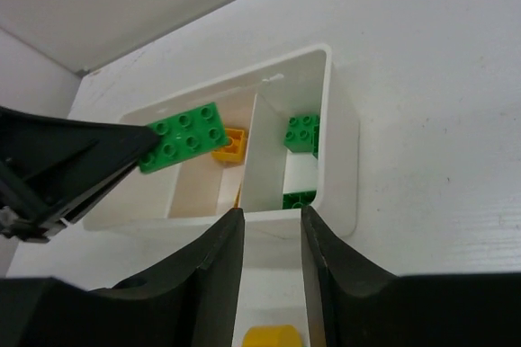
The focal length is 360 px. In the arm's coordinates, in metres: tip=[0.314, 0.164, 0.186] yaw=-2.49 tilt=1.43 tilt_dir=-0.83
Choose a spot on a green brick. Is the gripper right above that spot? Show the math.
Green brick: pixel (193, 132)
Spot straight below the gripper: (395, 286)
Gap right in the picture ≈ -0.078 m
Gap up in the picture ≈ 0.086 m
Picture right, in the arm's axes = (cos(yaw), sin(yaw)) = (cos(-2.49), sin(-2.49)) = (-0.795, -0.606)
Picture up, in the arm's axes = (-sin(yaw), cos(yaw)) = (0.606, -0.795)
Move = gap right * picture right + gap up * picture up = -0.078 * (-0.795, -0.606) + 0.086 * (0.606, -0.795) = (0.114, -0.021) m
New position = tip + move = (0.314, 0.164) + (0.114, -0.021) = (0.428, 0.143) m
Length of the move = sqrt(0.114^2 + (-0.021)^2) = 0.116 m
Lined up (within 0.02 m)? 0.116 >= 0.02, so no
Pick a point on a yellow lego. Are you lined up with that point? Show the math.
Yellow lego: pixel (231, 153)
Spot straight below the gripper: (395, 286)
Gap right in the picture ≈ -0.143 m
Gap up in the picture ≈ 0.152 m
Picture right, in the arm's axes = (cos(yaw), sin(yaw)) = (cos(-2.49), sin(-2.49)) = (-0.795, -0.606)
Picture up, in the arm's axes = (-sin(yaw), cos(yaw)) = (0.606, -0.795)
Move = gap right * picture right + gap up * picture up = -0.143 * (-0.795, -0.606) + 0.152 * (0.606, -0.795) = (0.206, -0.034) m
New position = tip + move = (0.314, 0.164) + (0.206, -0.034) = (0.520, 0.130) m
Length of the move = sqrt(0.206^2 + (-0.034)^2) = 0.209 m
Lined up (within 0.02 m)? 0.209 >= 0.02, so no
